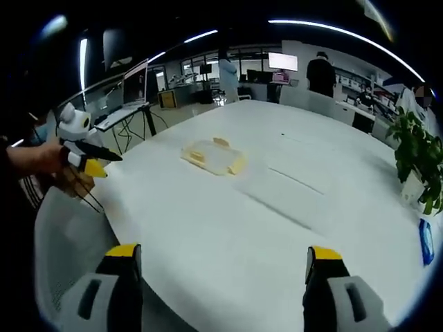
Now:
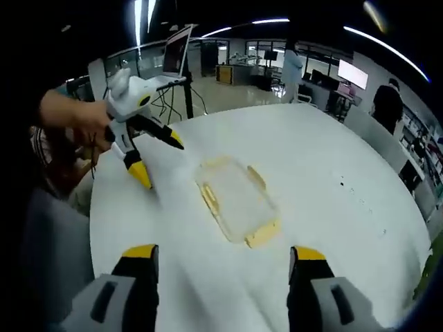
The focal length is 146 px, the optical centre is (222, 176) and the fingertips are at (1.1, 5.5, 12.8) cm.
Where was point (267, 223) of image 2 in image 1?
[238, 161]
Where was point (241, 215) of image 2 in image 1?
[219, 162]
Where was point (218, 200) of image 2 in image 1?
[203, 154]
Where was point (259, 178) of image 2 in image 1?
[223, 141]
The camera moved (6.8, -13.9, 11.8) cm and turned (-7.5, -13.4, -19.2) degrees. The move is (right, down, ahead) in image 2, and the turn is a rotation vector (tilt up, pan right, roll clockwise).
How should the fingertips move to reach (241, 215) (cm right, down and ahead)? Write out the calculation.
Same point in image 1: (219, 162)
Lens distortion: small
With the camera's turn undone = (219, 162) rotated by (7.5, 13.4, 19.2) degrees = (262, 148)
Parallax in y = 148 − 215 = -67 px
Pixels from centre = 148 − 176 = -28 px
Depth = (focal length × move down − pixels from centre × move ahead) / parallax = (146 × (-13.9) − (-28) × 11.8) / (-67) = (-2029.4 − (-330.4)) / (-67) = -1699 / (-67) = 25.4 cm
Right of the camera ≈ 3.5 cm
Down from the camera ≈ 7.0 cm
From the fingertips = (right, down, depth) − fingertips = (3.5, 7.0, 25.4) − (1.1, 5.5, 12.8) = (2.4, 1.5, 12.6) cm
Is that point where the fingertips would close? no
